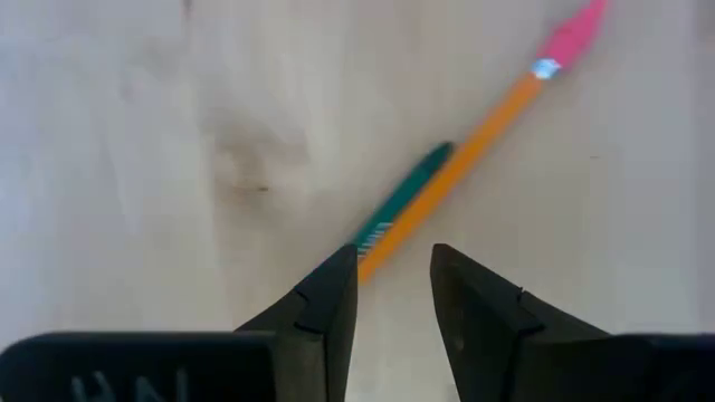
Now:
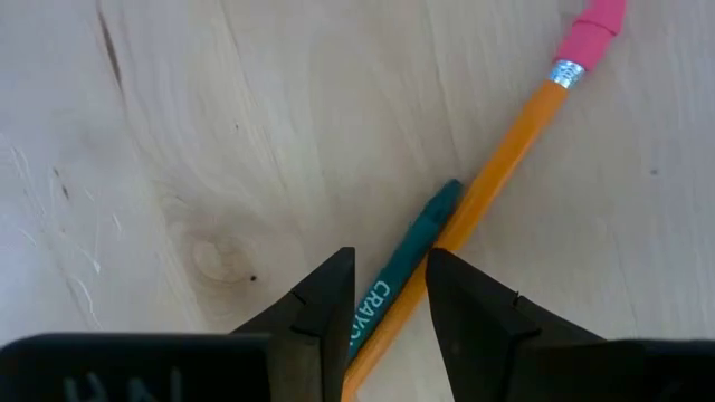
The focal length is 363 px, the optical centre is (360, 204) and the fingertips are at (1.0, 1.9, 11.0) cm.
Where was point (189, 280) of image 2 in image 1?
[210, 186]
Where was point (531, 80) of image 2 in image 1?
[518, 70]
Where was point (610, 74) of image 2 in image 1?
[584, 73]
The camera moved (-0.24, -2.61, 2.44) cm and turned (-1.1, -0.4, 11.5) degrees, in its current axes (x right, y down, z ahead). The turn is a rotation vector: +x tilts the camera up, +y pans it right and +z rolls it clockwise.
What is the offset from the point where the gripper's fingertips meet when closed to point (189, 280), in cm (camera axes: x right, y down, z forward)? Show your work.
In image 1: (210, 186)
Lens distortion: small
With the camera's turn undone = (210, 186) rotated by (1.1, 0.4, -11.5) degrees = (212, 209)
Parallax in y = 209 - 280 = -71 px
Pixels from centre = 209 - 204 = 5 px
Depth = (focal length * move down - pixels from centre * move ahead) / parallax = (363 * (-2.61) - 5 * 2.44) / (-71) = (-947.43 - 12.2) / (-71) = -959.63 / (-71) = 13.5 cm
Right of the camera = (x - centre x) * depth / focal length = (189 - 360) * 13.5 / 363 = -6.4 cm
Down from the camera = (y - centre y) * depth / focal length = (280 - 204) * 13.5 / 363 = 2.8 cm
From the fingertips = (right, down, depth) - fingertips = (-6.4, 2.8, 13.5) - (1.0, 1.9, 11.0) = (-7.4, 0.9, 2.5) cm
If I closed now, would that point be between the fingertips? no
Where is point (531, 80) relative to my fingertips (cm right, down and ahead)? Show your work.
In image 1: (518, 70)
Lens distortion: small
With the camera's turn undone = (518, 70) rotated by (1.1, 0.4, -11.5) degrees = (491, 32)
Parallax in y = 32 - 80 = -48 px
Pixels from centre = 32 - 204 = -172 px
Depth = (focal length * move down - pixels from centre * move ahead) / parallax = (363 * (-2.61) - (-172) * 2.44) / (-48) = (-947.43 - (-419.68)) / (-48) = -527.75 / (-48) = 11.0 cm
Right of the camera = (x - centre x) * depth / focal length = (531 - 360) * 11.0 / 363 = 5.2 cm
Down from the camera = (y - centre y) * depth / focal length = (80 - 204) * 11.0 / 363 = -3.8 cm
From the fingertips = (right, down, depth) - fingertips = (5.2, -3.8, 11.0) - (1.0, 1.9, 11.0) = (4.2, -5.7, 0.0) cm
If I closed now, would that point be between the fingertips? no
